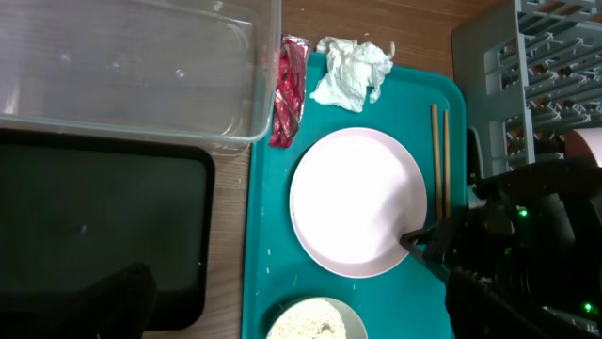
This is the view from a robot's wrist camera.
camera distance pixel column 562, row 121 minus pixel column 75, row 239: 12 cm
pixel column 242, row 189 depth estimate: 37 cm
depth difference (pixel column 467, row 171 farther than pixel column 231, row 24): 6 cm
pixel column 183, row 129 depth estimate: 36 cm
